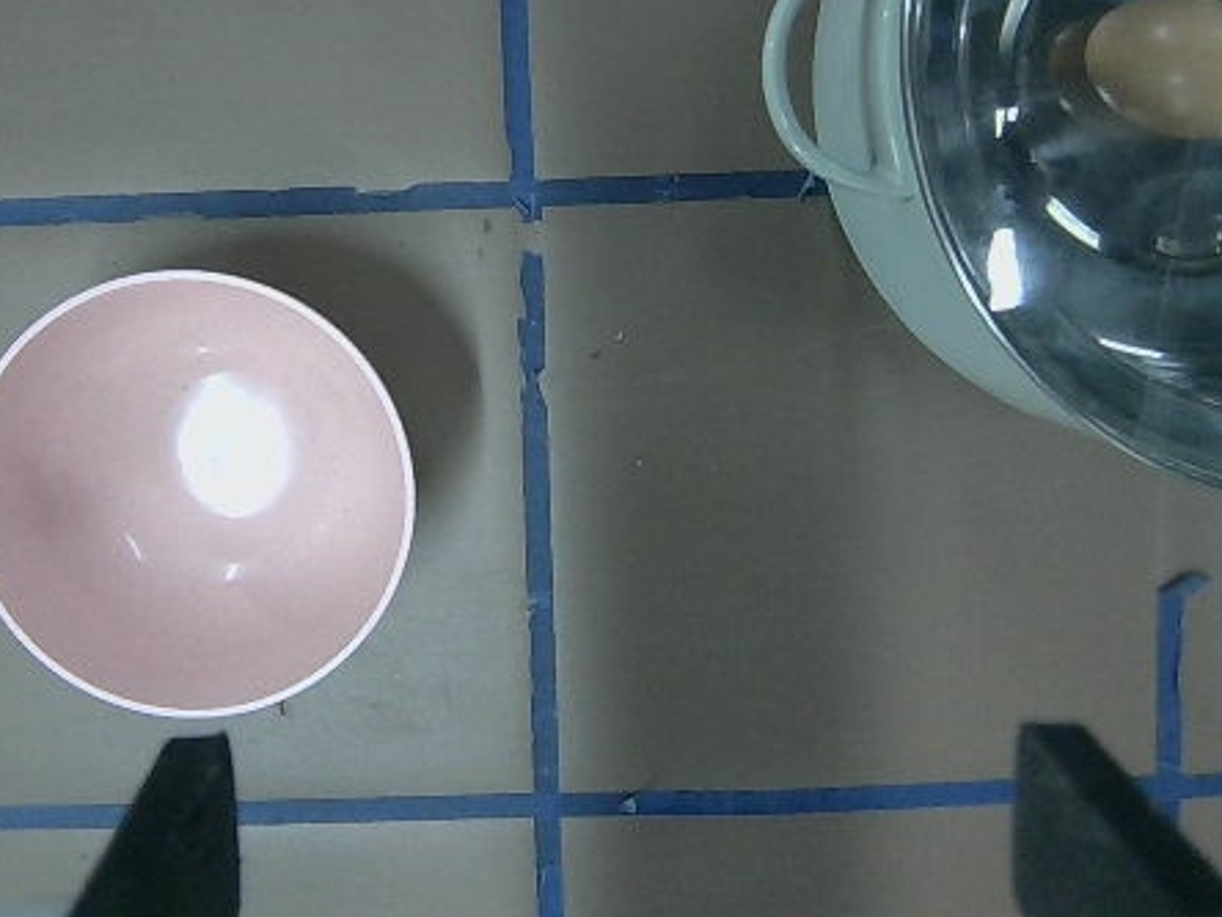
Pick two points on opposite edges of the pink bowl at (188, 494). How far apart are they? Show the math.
Actual size ≈ 14.7 cm
Edge pixels: (187, 271), (187, 714)
Size in pixels = 714 − 271 = 443 px
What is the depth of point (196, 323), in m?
0.450
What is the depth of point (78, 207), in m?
0.474
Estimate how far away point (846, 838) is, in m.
0.493
